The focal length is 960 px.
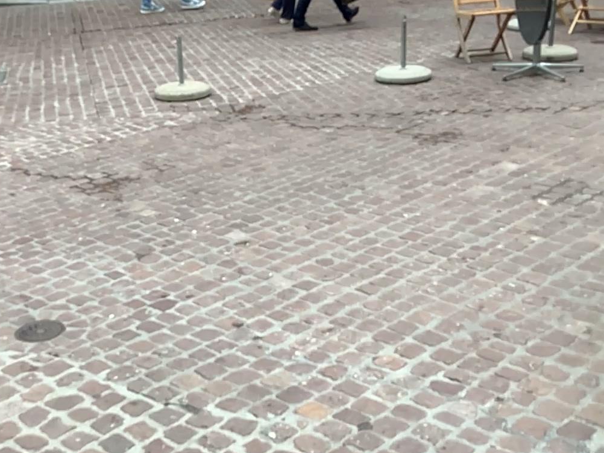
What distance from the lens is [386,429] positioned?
2.87 m

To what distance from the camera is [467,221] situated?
15.1ft

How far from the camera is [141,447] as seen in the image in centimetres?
281

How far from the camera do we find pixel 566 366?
322 cm

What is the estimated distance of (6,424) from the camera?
9.67 feet

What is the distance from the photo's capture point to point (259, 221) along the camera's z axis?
4.66 metres

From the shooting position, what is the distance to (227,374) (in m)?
3.21

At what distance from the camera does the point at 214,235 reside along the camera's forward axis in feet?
14.8

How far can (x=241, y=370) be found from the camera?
3.23 metres
